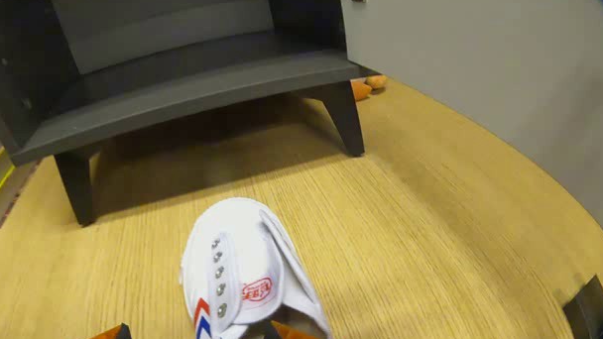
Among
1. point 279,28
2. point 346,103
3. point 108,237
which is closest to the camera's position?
point 108,237

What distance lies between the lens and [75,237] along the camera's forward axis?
261 mm

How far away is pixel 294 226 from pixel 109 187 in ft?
0.737

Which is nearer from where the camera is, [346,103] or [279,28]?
[346,103]

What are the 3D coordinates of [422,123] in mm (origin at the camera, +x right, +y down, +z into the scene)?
(170, -73, 425)

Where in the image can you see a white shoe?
(242,293)

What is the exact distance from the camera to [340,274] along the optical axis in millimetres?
234

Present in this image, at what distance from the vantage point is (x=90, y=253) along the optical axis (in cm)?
24.5

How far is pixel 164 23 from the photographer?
422 mm

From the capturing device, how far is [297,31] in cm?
42.4

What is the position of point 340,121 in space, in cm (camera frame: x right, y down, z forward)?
(4.5, -5.9, 35.2)

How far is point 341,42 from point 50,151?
0.316 metres

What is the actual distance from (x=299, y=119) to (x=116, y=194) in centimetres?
25.9

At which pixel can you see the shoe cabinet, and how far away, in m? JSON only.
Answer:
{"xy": [149, 56], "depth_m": 0.423}

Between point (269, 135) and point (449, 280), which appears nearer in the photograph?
point (449, 280)

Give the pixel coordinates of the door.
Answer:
(476, 27)

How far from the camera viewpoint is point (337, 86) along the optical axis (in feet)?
1.090

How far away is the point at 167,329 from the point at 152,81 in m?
0.274

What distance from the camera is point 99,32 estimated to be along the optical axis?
38.3 centimetres

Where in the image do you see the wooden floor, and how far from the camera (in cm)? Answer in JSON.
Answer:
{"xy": [445, 245], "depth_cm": 25.4}

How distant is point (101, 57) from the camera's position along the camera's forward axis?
1.338 ft
